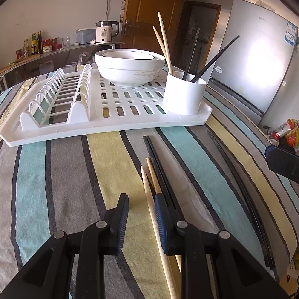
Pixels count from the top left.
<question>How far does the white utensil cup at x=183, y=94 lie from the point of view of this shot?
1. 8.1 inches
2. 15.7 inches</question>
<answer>1. 8.1 inches</answer>
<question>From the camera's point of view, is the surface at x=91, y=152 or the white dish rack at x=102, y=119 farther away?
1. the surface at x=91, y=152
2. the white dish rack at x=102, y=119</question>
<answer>2. the white dish rack at x=102, y=119</answer>
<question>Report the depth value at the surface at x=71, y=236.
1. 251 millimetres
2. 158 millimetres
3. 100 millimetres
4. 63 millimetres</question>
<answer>4. 63 millimetres</answer>
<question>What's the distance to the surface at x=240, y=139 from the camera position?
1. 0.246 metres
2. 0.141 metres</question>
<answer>1. 0.246 metres</answer>
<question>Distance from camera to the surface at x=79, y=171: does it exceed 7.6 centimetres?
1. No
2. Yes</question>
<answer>2. Yes</answer>
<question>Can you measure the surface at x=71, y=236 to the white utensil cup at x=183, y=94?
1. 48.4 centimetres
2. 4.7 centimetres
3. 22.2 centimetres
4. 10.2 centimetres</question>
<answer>3. 22.2 centimetres</answer>
